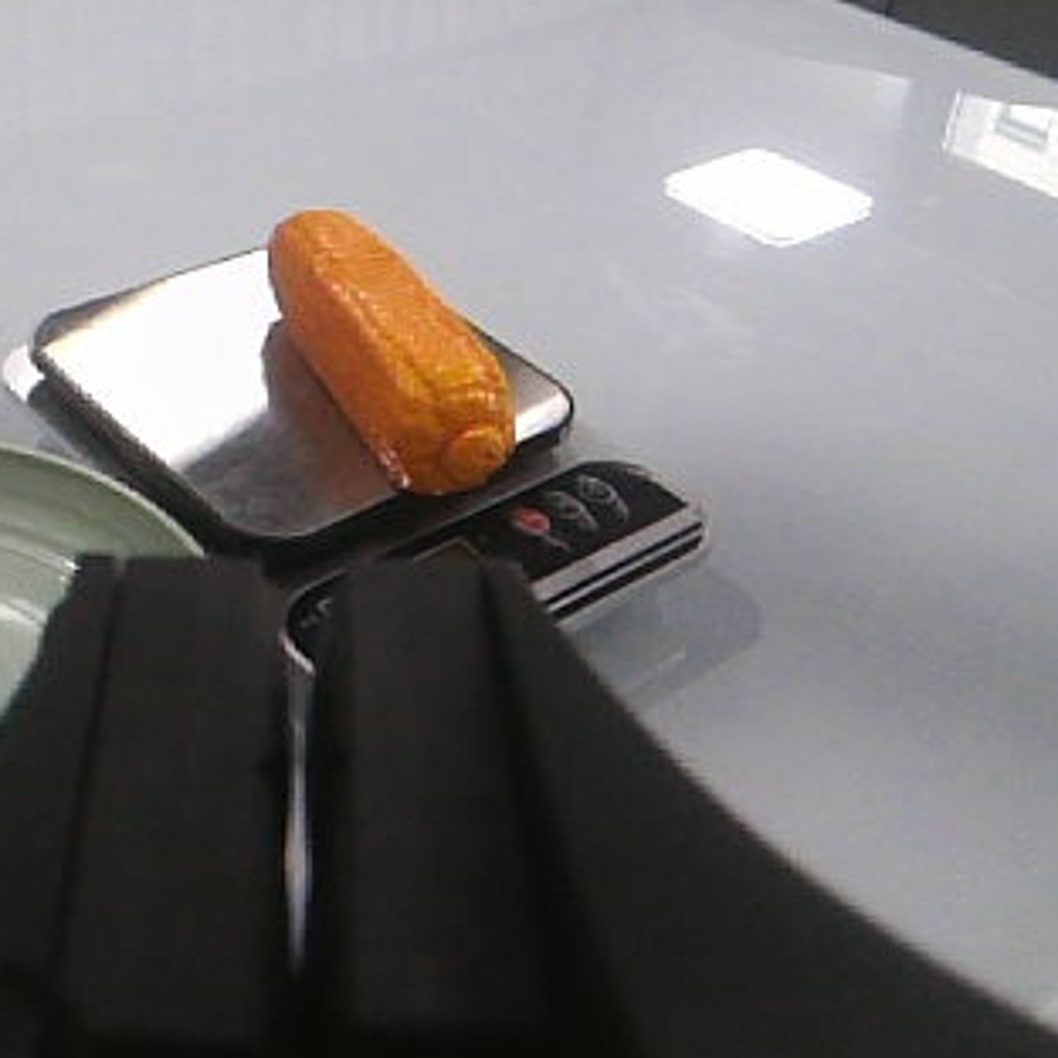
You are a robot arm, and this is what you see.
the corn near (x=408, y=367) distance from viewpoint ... 47.3cm
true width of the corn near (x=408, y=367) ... 4.3cm
